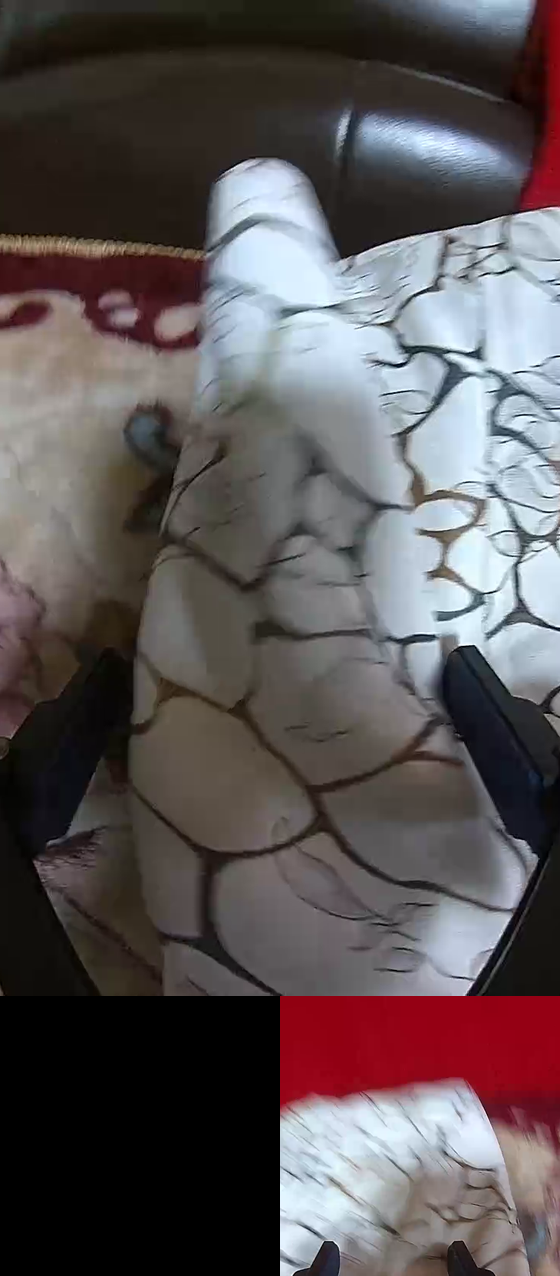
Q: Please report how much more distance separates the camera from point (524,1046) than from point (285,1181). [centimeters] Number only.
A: 7.0
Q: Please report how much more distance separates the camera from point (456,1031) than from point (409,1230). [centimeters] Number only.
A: 11.1
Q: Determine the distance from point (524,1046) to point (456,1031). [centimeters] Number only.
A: 7.6
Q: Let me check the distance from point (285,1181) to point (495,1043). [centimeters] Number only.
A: 24.0
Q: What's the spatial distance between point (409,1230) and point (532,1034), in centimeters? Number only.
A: 23.7
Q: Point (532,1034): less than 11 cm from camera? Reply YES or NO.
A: NO
